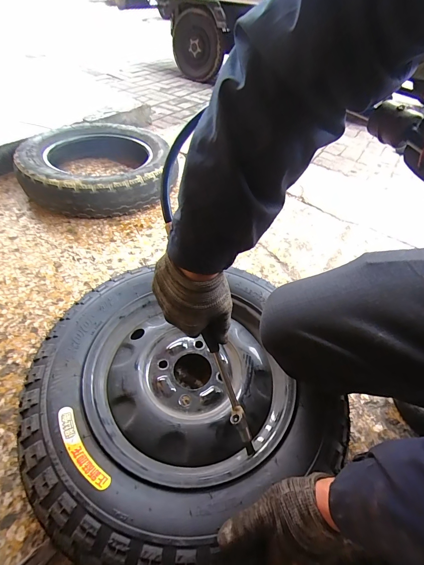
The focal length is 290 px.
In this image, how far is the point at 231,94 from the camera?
0.231 metres

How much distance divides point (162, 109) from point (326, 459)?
2.411m

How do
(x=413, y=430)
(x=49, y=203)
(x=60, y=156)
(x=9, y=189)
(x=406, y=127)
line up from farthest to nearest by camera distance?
(x=60, y=156) > (x=9, y=189) > (x=49, y=203) > (x=413, y=430) > (x=406, y=127)

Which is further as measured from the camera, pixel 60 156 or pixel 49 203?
pixel 60 156

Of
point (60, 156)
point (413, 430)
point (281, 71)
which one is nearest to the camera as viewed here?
point (281, 71)

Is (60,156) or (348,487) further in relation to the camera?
(60,156)

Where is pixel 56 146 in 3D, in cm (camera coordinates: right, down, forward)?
(-51.6, -45.1, 96.2)

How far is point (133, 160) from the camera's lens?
3.577 ft

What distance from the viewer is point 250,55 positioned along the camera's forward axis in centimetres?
21.9

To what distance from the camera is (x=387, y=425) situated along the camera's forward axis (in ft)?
1.663

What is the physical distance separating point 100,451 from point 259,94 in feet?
1.382

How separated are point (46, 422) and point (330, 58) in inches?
18.61

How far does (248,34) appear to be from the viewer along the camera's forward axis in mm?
217

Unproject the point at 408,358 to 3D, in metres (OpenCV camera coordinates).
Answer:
(0.204, 0.079, 0.300)

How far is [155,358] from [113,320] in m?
0.100

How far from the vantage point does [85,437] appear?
0.371 metres

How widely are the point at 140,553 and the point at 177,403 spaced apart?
6.69 inches

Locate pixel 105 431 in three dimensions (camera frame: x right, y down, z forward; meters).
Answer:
(-0.143, 0.201, 0.389)

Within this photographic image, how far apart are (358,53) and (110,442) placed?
0.467m

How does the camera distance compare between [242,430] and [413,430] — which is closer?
[242,430]

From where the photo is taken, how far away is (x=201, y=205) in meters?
0.272

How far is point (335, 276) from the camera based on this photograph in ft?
1.238

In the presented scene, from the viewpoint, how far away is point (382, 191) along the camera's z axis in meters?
1.611
